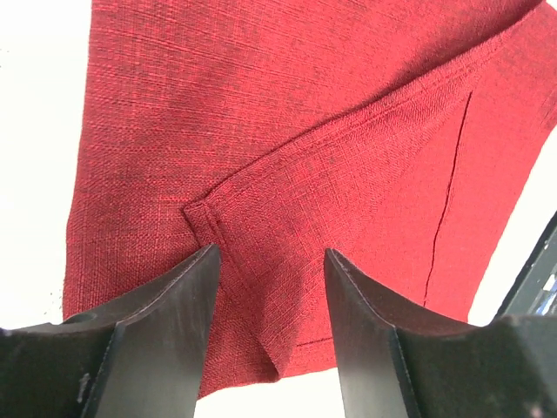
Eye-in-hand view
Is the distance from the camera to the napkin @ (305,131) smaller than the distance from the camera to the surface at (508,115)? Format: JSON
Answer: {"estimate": true}
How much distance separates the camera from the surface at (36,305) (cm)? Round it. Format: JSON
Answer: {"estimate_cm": 13}
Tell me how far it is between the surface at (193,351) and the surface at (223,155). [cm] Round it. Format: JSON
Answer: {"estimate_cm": 8}
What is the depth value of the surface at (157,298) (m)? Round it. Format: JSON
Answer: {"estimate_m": 0.09}
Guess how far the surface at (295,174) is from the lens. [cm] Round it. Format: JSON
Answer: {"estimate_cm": 15}
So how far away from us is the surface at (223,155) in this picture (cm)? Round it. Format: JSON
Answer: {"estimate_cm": 14}
